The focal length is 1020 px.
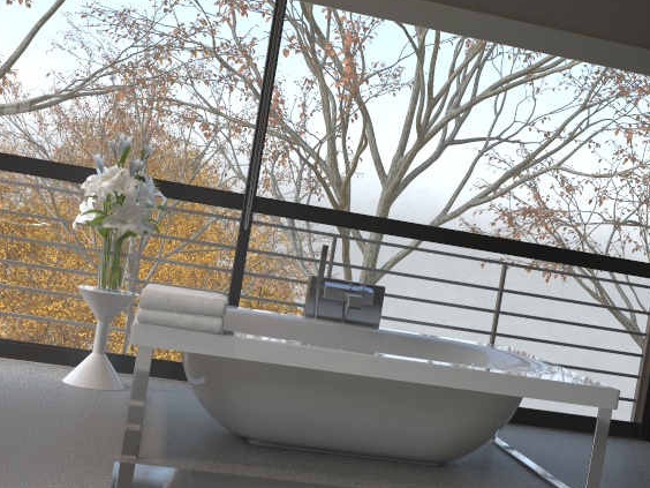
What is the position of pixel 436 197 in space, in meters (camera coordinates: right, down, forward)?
(0.83, -0.34, 7.63)

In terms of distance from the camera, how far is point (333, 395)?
416 cm

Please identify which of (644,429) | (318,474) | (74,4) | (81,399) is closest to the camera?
(318,474)

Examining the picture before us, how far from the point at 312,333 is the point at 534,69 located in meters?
15.0

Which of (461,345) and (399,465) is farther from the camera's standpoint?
(461,345)

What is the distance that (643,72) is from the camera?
6027mm

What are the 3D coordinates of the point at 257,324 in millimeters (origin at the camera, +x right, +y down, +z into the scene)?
(-326, 394, 4994)

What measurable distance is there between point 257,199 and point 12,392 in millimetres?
1748

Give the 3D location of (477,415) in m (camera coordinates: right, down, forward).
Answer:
(0.65, 0.73, 4.27)

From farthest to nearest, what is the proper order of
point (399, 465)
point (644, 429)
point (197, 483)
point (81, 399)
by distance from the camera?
point (644, 429) > point (81, 399) > point (399, 465) > point (197, 483)

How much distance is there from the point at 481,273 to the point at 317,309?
2.70 m

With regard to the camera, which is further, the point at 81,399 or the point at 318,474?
the point at 81,399

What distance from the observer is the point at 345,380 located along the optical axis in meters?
4.13

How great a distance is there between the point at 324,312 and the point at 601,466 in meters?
1.74

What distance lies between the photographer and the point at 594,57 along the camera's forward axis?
5.98 metres

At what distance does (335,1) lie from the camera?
18.8 ft

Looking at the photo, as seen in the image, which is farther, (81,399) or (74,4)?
(74,4)

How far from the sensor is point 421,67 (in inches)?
697

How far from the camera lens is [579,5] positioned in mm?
5968

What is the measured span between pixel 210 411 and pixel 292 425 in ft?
1.21

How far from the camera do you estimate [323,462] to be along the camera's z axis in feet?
13.9

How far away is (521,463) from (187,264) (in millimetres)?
4722

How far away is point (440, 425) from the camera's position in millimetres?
4264
